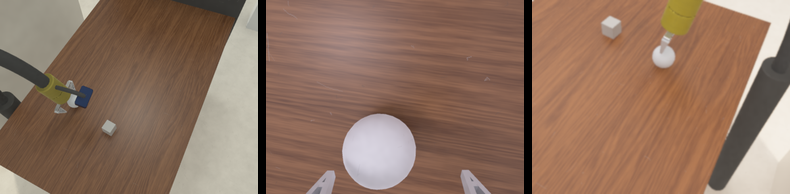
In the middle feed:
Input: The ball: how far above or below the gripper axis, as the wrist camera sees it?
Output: 1.2 centimeters up.
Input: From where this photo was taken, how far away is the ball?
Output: Roughly 13.7 centimeters.
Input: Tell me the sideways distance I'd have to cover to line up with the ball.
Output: 1.2 centimeters left.
